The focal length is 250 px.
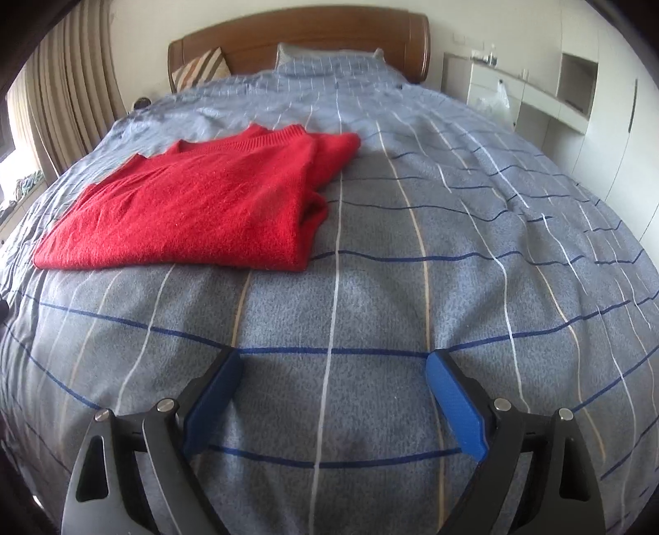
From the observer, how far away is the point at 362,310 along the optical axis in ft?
0.362

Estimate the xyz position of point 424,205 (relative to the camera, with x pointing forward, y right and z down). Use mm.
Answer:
(168, 66, -56)

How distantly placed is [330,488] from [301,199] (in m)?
0.139

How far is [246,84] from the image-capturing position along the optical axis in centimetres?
86.8

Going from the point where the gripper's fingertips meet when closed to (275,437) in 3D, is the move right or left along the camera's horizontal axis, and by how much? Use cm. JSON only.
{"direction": "left", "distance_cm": 2.1}

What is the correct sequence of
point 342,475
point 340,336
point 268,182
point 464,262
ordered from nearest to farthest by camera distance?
point 342,475
point 340,336
point 464,262
point 268,182

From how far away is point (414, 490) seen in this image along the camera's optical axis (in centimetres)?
6.3

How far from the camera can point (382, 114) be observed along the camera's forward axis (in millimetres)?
350

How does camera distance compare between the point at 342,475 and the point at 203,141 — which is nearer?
the point at 342,475

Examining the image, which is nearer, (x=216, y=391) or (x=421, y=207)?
(x=216, y=391)

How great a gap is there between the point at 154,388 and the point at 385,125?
0.345 meters

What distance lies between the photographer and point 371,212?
159 mm

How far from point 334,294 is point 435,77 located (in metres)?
2.023

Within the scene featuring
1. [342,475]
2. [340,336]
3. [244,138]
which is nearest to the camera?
[342,475]

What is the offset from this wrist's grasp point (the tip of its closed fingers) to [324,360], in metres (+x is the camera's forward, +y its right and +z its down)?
(-0.032, -0.004, -0.006)

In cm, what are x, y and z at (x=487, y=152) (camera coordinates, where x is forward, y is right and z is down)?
(24.8, 19.9, -16.8)

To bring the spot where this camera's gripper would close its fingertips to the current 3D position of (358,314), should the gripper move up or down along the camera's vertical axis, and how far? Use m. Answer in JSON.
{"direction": "up", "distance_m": 0.023}

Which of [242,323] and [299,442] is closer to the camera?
[299,442]

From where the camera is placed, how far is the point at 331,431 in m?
0.077

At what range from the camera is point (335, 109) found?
1.206 ft

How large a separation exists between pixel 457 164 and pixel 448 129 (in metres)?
0.123

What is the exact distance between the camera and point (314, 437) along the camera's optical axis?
76 millimetres

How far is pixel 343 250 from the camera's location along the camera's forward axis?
0.133 metres

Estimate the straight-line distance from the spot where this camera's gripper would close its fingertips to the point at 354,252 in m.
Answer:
0.054

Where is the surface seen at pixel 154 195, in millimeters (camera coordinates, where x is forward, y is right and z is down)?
(155, -141, -69)

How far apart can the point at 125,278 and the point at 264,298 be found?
10.1 cm

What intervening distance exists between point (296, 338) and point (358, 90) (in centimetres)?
82.9
